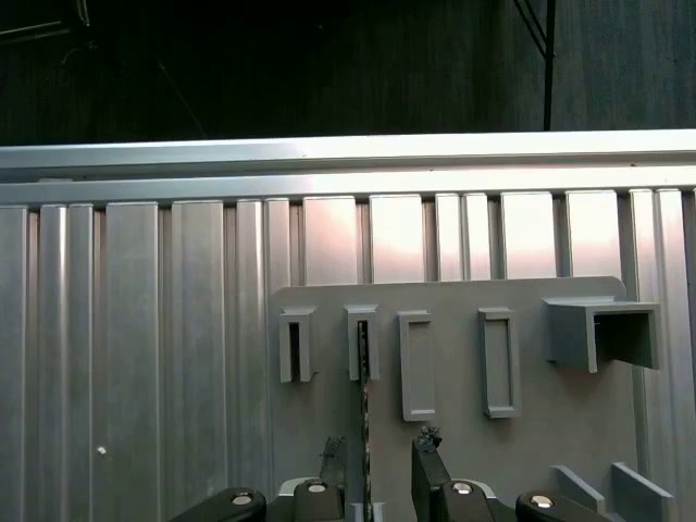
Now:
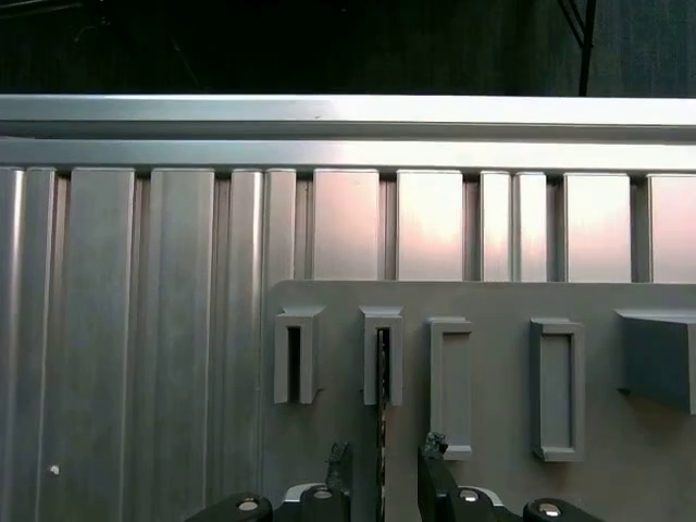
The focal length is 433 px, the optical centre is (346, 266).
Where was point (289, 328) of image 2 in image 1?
[290, 324]
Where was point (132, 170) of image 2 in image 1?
[155, 203]
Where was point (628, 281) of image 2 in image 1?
[553, 276]
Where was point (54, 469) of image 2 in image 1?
[101, 449]
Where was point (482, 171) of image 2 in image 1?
[436, 194]
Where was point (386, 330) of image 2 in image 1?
[365, 322]
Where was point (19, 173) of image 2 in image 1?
[62, 209]
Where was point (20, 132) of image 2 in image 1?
[61, 175]
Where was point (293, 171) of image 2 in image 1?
[286, 199]
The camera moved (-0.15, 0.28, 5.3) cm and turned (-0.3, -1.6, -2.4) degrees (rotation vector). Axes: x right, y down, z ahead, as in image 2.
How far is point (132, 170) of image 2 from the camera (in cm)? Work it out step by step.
Match in image 1: (155, 203)
Lens distortion: small
Without the rotation = (155, 203) rotated by (0.3, 1.6, 2.4) degrees = (172, 194)
Parallax in x = 172 − 132 = 40 px
Pixels from centre = 172 − 346 = -174 px
Depth = (focal length × move right − pixels from centre × move ahead) / parallax = (433 × (-0.15) − (-174) × 5.3) / 40 = (-64.95 − (-922.2)) / 40 = 857.25 / 40 = 21.4 cm
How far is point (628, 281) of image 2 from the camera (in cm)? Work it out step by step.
Match in image 1: (553, 276)
Lens distortion: small
Without the rotation = (553, 276) rotated by (0.3, 1.6, 2.4) degrees = (567, 283)
Parallax in x = 567 − 628 = -61 px
Pixels from centre = 567 − 346 = 221 px
Depth = (focal length × move right − pixels from centre × move ahead) / parallax = (433 × (-0.15) − 221 × 5.3) / (-61) = (-64.95 − 1171.3) / (-61) = -1236.25 / (-61) = 20.3 cm
